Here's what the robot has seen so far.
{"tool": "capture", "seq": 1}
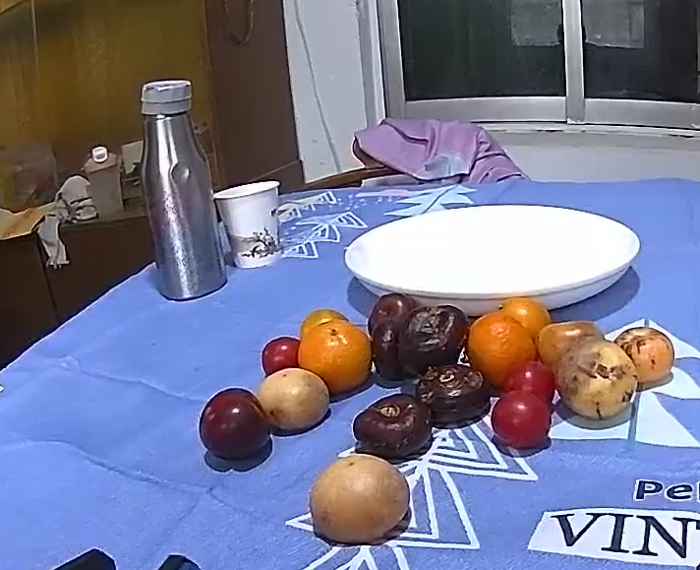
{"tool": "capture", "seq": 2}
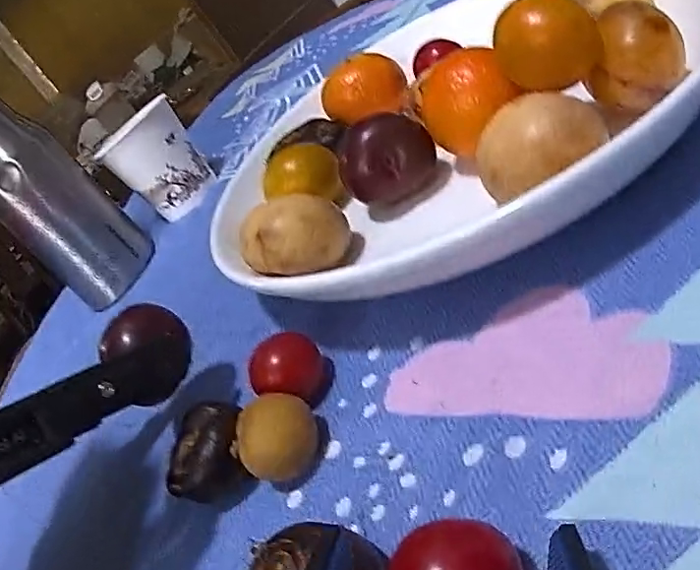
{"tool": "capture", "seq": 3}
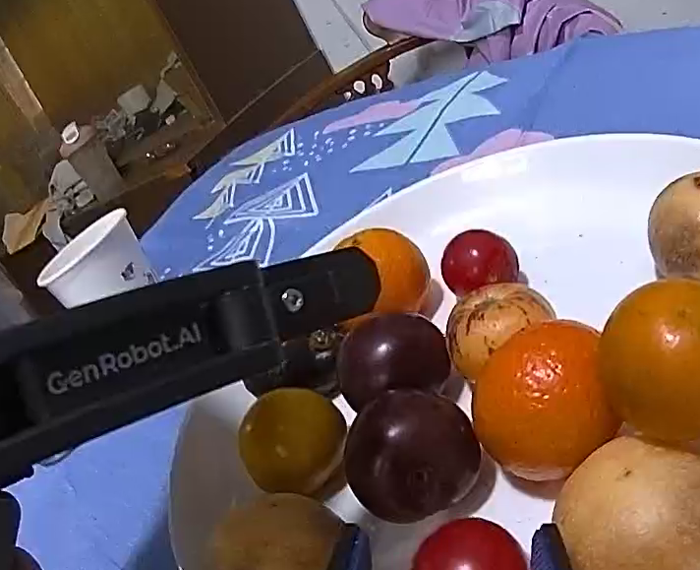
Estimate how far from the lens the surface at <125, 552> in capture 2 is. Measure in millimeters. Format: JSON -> {"result_mm": 222}
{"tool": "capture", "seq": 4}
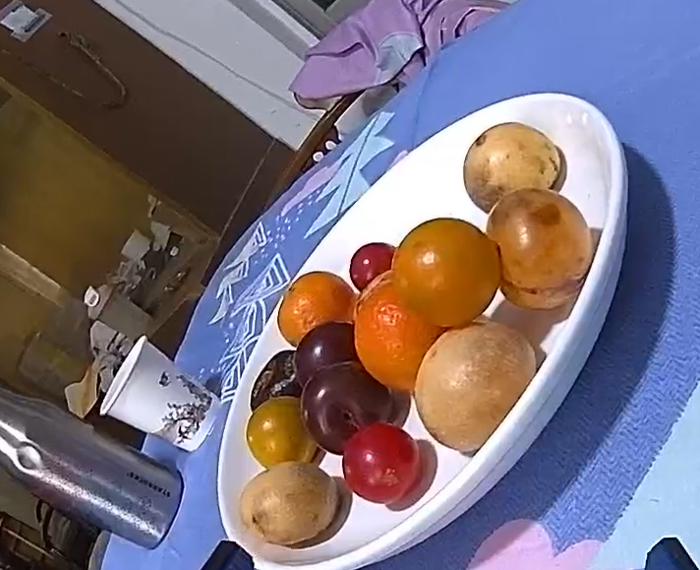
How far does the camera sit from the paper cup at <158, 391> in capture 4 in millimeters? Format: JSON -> {"result_mm": 452}
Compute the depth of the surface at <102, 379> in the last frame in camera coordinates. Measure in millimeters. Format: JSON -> {"result_mm": 1530}
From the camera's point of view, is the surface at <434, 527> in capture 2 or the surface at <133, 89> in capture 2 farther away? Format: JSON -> {"result": "surface at <133, 89> in capture 2"}
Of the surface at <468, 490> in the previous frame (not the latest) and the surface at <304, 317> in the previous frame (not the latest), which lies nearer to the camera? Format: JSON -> {"result": "surface at <304, 317> in the previous frame (not the latest)"}
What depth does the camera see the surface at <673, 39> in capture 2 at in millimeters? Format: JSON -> {"result_mm": 177}
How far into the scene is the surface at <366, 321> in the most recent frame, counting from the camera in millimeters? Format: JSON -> {"result_mm": 238}
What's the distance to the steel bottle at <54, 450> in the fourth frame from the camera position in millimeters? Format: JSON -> {"result_mm": 403}
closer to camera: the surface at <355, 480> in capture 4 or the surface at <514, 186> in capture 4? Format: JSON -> {"result": "surface at <355, 480> in capture 4"}
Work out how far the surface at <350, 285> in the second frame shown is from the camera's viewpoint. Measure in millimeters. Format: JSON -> {"result_mm": 184}
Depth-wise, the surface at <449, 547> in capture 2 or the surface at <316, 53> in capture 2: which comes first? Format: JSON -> {"result": "surface at <449, 547> in capture 2"}
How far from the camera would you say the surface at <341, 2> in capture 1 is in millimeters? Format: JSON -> {"result_mm": 1622}
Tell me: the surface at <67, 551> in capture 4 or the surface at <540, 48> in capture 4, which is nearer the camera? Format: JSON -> {"result": "surface at <540, 48> in capture 4"}
